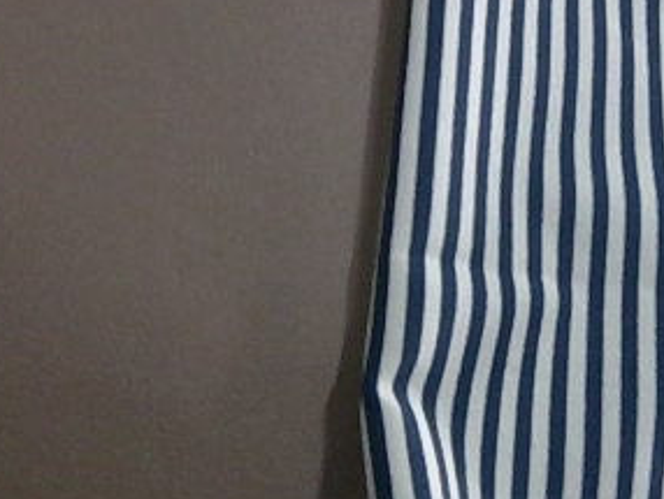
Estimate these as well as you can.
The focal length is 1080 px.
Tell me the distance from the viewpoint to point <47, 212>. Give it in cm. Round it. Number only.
17
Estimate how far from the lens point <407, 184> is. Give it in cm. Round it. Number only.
19
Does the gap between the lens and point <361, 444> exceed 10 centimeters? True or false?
true
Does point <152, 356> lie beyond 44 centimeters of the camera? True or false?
false
